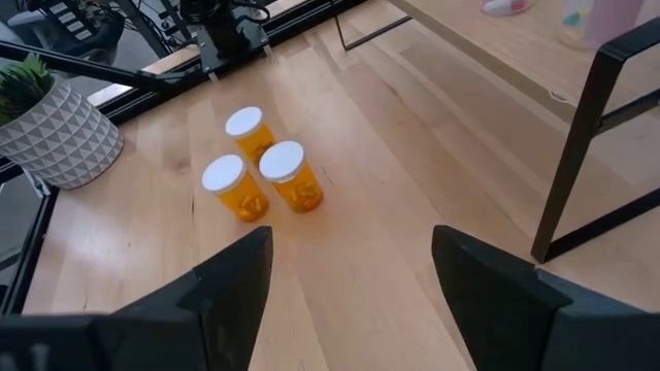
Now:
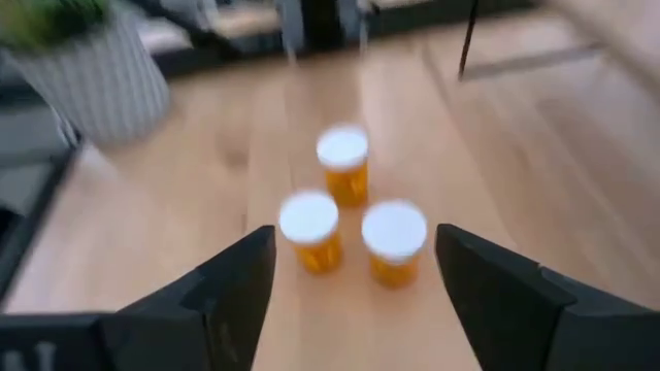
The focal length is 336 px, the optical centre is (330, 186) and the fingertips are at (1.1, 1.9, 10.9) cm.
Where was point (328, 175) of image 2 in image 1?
[240, 144]
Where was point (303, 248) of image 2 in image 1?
[235, 204]
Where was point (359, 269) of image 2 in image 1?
[282, 207]
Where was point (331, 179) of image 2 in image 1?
[243, 147]
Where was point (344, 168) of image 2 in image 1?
[248, 135]
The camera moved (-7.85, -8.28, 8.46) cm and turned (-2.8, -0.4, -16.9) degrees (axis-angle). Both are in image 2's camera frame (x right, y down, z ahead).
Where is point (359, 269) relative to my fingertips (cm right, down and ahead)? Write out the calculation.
In image 1: (282, 207)
Lens distortion: small
Corrected for the turn = (282, 207) rotated by (2.8, 0.4, 16.9) degrees = (283, 176)
Disparity in y = 176 − 269 = -93 px
Pixels from centre = 176 − 186 = -10 px
Depth = (focal length × move down − pixels from centre × move ahead) ÷ disparity = (336 × (-8.28) − (-10) × 8.46) ÷ (-93) = (-2782.08 − (-84.6)) ÷ (-93) = -2697.48 ÷ (-93) = 29.0 cm
Right of the camera = (x − centre x) × depth ÷ focal length = (359 − 330) × 29.0 ÷ 336 = 2.5 cm
Down from the camera = (y − centre y) × depth ÷ focal length = (269 − 186) × 29.0 ÷ 336 = 7.2 cm
Offset = (right, down, depth) − fingertips = (2.5, 7.2, 29.0) − (1.1, 1.9, 10.9) = (1.4, 5.3, 18.1) cm
Between the fingers? no
